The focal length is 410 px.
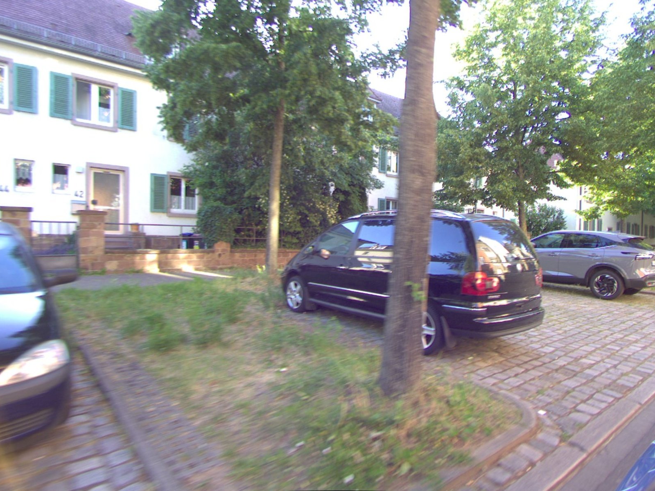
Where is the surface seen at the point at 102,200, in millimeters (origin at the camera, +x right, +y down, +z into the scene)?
(-7602, -1478, 13991)

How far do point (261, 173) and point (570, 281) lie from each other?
28.1ft

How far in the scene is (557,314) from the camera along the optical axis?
24.4 feet

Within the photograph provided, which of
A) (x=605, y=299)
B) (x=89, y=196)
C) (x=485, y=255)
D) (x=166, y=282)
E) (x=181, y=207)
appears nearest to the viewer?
(x=485, y=255)

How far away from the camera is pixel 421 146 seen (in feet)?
9.52

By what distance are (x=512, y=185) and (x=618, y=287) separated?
7829mm

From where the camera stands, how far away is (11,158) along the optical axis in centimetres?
1233

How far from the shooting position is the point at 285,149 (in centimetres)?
968

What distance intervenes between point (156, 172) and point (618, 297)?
48.2ft

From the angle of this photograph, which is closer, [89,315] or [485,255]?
[485,255]

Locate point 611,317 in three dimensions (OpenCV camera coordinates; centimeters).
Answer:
(513, 125, 721)

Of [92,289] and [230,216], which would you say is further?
[230,216]

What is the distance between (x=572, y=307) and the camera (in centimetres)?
810

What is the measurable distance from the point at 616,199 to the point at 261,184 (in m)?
24.0

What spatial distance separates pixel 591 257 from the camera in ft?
32.4

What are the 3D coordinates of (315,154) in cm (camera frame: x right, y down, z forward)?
(-32, -226, 1045)

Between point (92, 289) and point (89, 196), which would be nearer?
point (92, 289)

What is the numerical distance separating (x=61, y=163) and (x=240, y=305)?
10.1 m

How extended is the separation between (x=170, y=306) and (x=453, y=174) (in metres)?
13.8

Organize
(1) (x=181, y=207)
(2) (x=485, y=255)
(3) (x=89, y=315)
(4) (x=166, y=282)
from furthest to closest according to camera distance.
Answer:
(1) (x=181, y=207), (4) (x=166, y=282), (3) (x=89, y=315), (2) (x=485, y=255)

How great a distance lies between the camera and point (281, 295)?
25.5 ft

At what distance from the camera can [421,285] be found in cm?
493

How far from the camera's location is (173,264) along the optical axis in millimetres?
11408
